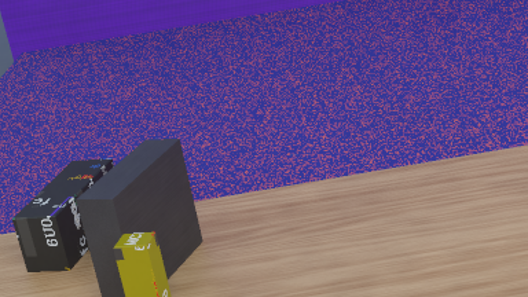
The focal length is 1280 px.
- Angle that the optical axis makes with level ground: 20°
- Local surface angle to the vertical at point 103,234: 0°
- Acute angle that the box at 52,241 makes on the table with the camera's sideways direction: 73°
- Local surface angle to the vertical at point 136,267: 0°
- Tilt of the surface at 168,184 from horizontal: 90°
